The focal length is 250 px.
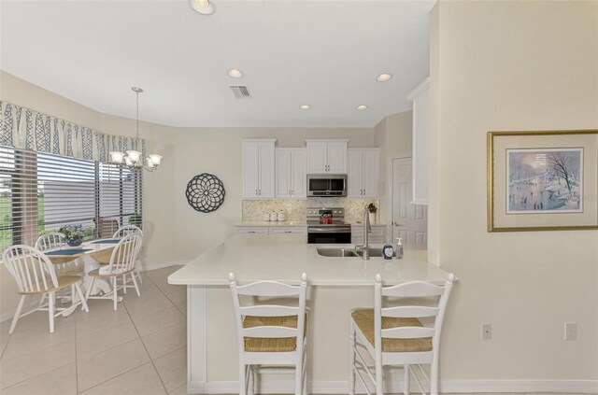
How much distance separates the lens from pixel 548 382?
6.09 ft

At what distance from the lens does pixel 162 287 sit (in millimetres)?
4004

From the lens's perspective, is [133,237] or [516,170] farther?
[133,237]

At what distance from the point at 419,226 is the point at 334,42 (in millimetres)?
3103

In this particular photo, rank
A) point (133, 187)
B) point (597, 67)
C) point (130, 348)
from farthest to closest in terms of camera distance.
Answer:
1. point (133, 187)
2. point (130, 348)
3. point (597, 67)

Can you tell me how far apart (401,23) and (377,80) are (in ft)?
3.45

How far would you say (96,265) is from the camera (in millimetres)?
3500

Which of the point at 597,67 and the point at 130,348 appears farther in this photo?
the point at 130,348

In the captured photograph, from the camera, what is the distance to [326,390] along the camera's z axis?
188cm

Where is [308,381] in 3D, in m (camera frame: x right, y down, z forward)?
(0.07, 1.38, 1.88)

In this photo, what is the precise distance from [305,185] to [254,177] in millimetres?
1001

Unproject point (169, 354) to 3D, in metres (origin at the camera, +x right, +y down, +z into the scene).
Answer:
(-1.21, 1.46, 2.34)

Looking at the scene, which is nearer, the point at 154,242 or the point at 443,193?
the point at 443,193

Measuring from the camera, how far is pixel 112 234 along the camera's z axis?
176 inches

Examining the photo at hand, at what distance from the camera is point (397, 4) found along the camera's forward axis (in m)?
1.88

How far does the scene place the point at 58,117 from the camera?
3.62 m

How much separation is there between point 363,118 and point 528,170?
3141 mm

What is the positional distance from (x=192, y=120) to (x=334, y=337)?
177 inches

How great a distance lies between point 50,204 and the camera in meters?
3.56

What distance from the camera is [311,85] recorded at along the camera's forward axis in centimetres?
325

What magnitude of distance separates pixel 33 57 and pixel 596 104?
16.4 ft

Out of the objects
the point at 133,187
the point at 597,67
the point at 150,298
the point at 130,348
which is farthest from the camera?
the point at 133,187

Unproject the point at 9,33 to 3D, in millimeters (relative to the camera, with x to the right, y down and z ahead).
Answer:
(-2529, -1438, 2201)
